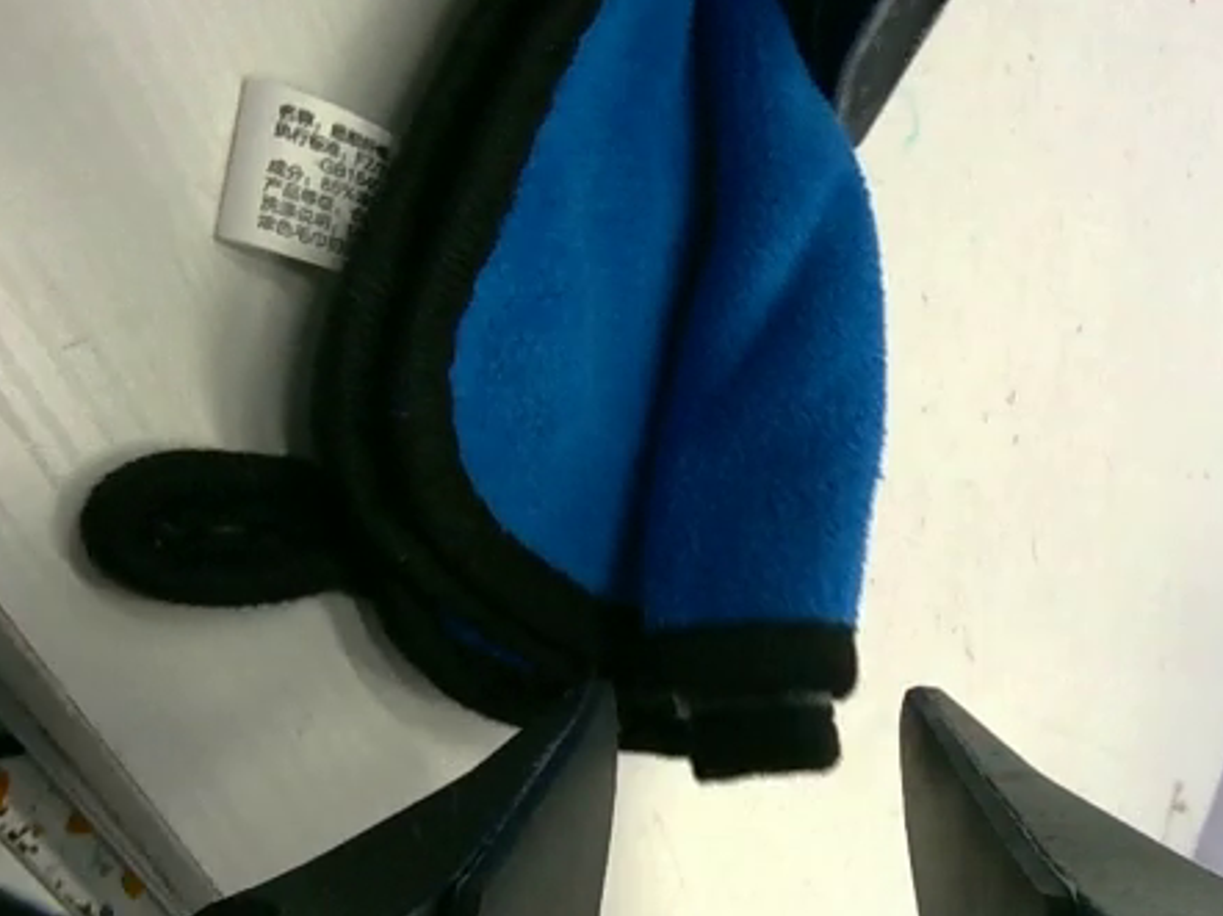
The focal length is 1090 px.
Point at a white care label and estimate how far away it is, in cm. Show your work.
Position in the image: (305, 164)
Opposite edges: (283, 253), (322, 100)
Apparent size = √((322 - 283)² + (253 - 100)²) = 158 px
Physical size ≈ 2.0 cm
Distance from the camera = focal length · physical size / apparent size = 1090 · 2.0 / 158 = 13.8 cm
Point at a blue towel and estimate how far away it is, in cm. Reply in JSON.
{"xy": [599, 380], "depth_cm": 16.3}
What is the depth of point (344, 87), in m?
0.14
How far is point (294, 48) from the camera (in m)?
0.13
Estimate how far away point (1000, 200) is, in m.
0.32
